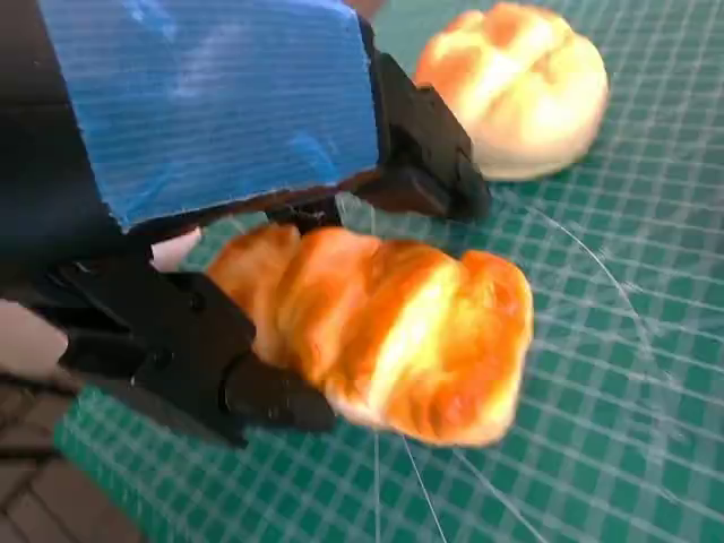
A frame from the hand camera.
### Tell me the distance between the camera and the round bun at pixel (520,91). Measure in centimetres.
15.8 centimeters

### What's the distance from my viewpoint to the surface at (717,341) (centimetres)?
12.9 centimeters

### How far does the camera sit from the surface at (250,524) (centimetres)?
14.5 centimeters

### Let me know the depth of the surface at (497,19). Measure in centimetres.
17.0 centimeters

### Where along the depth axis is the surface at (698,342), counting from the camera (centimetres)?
13.0 centimeters

